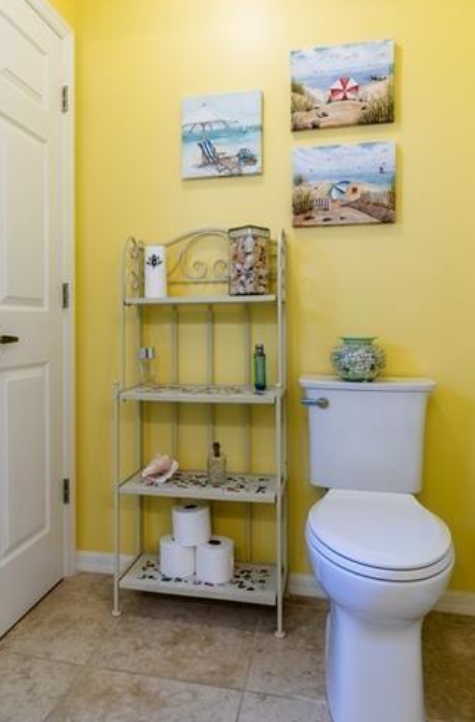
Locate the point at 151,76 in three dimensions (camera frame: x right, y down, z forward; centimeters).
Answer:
(-34, -110, 177)

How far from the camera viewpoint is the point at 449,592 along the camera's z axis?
5.81 ft

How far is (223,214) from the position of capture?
176 cm

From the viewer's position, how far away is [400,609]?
3.75ft

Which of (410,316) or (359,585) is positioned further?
(410,316)

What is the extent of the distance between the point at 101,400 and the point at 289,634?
1.05 meters

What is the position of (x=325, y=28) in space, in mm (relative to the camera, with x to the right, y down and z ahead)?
(309, -1184, 1645)

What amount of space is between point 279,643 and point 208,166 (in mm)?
1618

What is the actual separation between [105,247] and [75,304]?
0.26 meters

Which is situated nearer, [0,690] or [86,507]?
[0,690]

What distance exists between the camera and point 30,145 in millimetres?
1577

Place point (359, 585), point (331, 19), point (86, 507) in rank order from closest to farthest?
1. point (359, 585)
2. point (331, 19)
3. point (86, 507)

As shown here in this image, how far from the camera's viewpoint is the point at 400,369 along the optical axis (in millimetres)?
1717

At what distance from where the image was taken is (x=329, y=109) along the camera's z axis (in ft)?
5.40

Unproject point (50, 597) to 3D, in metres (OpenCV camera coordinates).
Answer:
(-0.68, 0.84, 1.79)

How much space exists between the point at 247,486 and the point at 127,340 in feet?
2.34

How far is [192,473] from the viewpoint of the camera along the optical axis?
6.04 feet

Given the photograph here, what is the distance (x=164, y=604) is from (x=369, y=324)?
1.22 m

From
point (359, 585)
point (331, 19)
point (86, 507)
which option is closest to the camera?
point (359, 585)

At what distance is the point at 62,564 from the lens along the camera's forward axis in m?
1.90

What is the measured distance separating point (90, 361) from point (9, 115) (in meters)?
0.92

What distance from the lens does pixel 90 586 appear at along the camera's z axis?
1.87 metres
